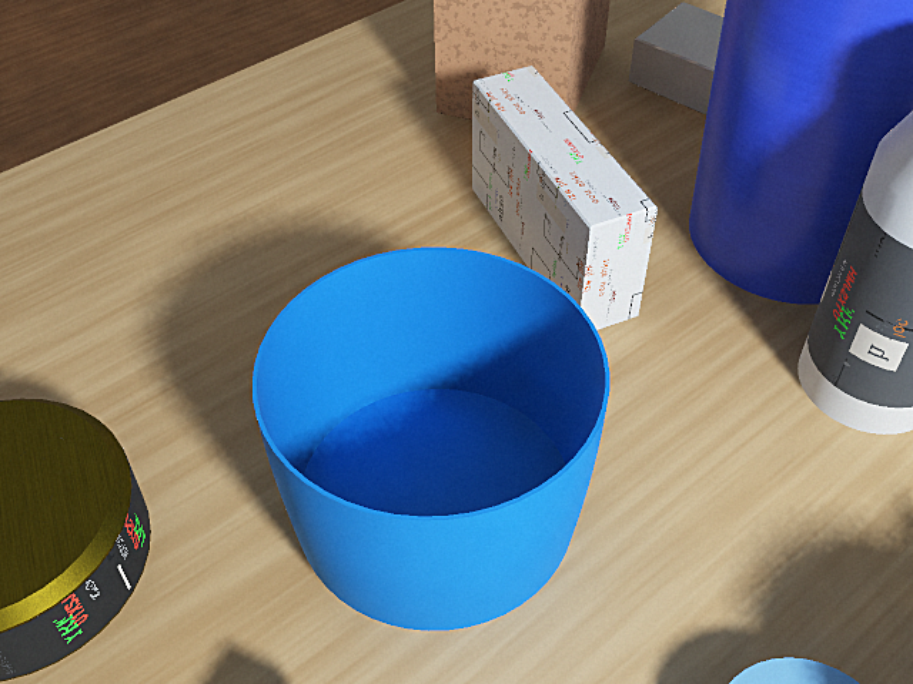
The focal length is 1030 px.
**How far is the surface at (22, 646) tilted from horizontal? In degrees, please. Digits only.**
90

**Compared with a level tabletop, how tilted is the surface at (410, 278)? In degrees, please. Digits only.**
88

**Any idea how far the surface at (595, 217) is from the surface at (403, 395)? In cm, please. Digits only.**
9

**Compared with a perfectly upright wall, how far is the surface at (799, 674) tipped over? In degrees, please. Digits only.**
90

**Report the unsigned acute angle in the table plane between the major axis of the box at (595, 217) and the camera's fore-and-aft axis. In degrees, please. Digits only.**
24

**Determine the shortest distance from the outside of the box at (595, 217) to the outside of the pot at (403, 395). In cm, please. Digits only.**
4

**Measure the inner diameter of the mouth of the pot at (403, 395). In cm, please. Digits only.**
10

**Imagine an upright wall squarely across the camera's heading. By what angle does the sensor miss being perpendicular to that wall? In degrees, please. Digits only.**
42

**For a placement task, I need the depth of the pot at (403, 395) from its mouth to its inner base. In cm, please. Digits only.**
6

